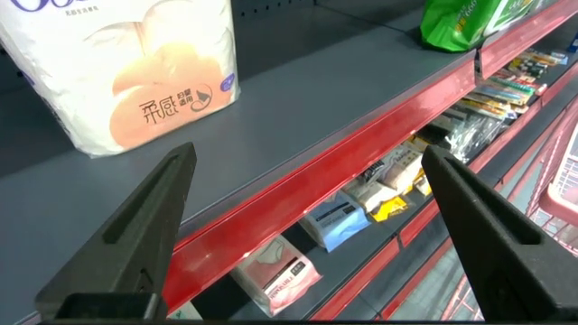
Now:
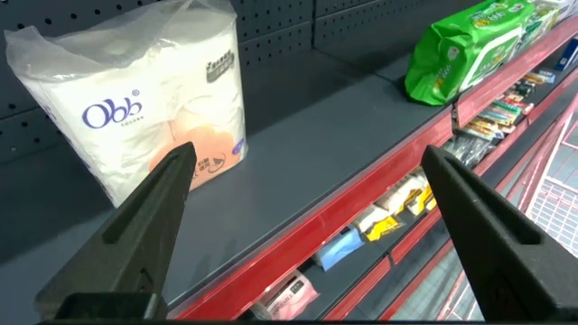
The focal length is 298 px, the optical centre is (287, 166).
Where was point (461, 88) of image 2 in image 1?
[486, 31]
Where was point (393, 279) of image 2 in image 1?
[400, 265]
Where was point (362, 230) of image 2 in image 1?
[368, 210]
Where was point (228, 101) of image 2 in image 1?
[215, 13]
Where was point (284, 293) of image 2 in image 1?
[283, 275]
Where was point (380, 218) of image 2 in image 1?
[388, 198]
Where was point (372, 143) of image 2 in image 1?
[386, 85]
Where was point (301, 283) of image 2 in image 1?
[302, 265]
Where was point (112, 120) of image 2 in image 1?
[51, 3]
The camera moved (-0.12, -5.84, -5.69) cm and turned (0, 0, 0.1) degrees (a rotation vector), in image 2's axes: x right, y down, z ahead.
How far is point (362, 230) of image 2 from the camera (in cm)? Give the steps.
Match in image 1: (368, 210)
Lens distortion: small
With the camera's turn undone = (368, 210) rotated by (0, 0, -0.1) degrees = (368, 210)
Shift in y = 210 − 230 = -20 px
Pixels from centre = 210 − 166 = 44 px
Depth = (focal length × move down − pixels from centre × move ahead) ÷ shift = (298 × (-5.84) − 44 × (-5.69)) ÷ (-20) = (-1740.32 − (-250.36)) ÷ (-20) = -1489.96 ÷ (-20) = 74.5 cm
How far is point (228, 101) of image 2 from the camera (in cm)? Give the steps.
Match in image 1: (215, 13)
Lens distortion: small
With the camera's turn undone = (215, 13) rotated by (0, 0, -0.1) degrees = (215, 13)
Shift in y = 13 − 101 = -88 px
Pixels from centre = 13 − 166 = -153 px
Depth = (focal length × move down − pixels from centre × move ahead) ÷ shift = (298 × (-5.84) − (-153) × (-5.69)) ÷ (-88) = (-1740.32 − 870.57) ÷ (-88) = -2610.89 ÷ (-88) = 29.7 cm
